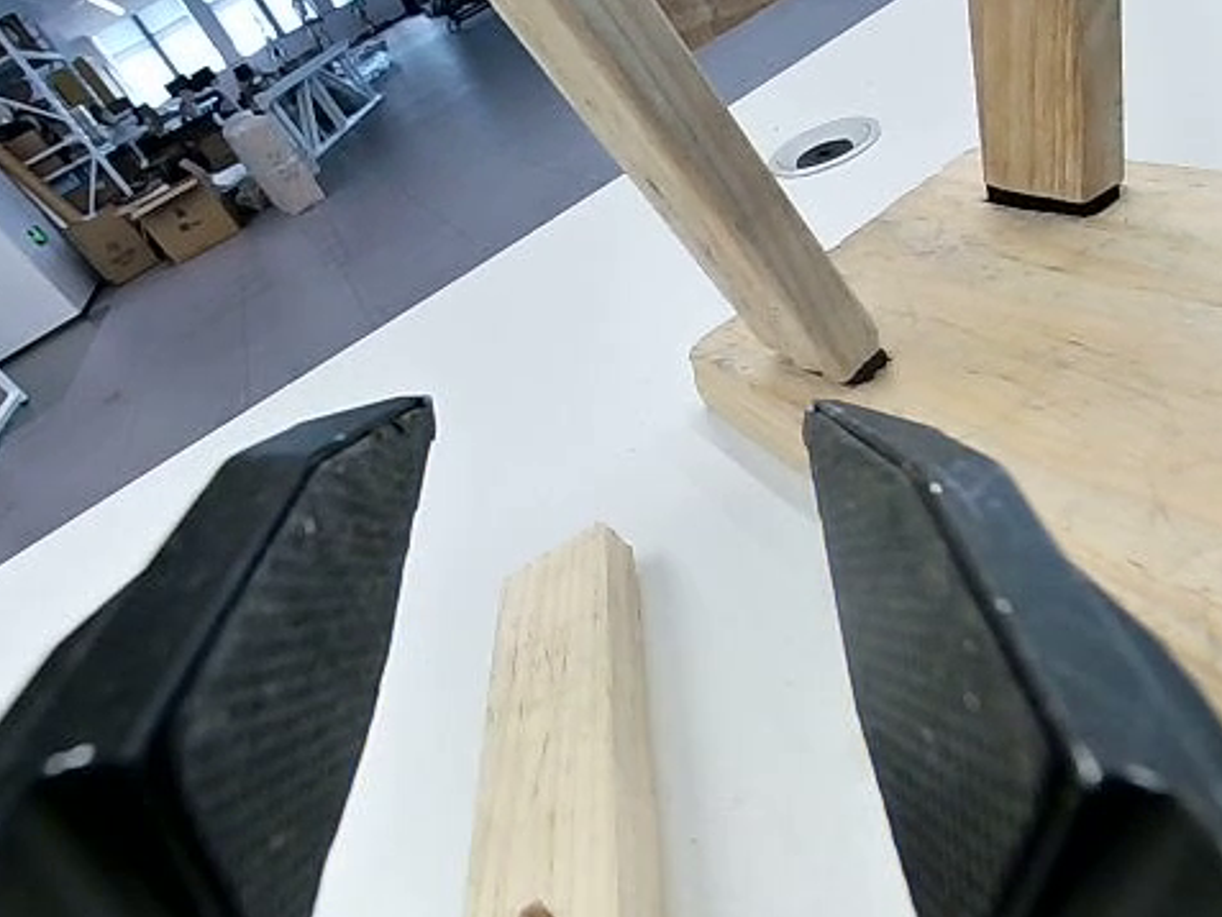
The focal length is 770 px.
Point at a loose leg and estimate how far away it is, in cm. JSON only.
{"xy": [572, 754], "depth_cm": 16.4}
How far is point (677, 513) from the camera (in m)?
0.240
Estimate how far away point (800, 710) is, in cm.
17.4
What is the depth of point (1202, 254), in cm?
19.5
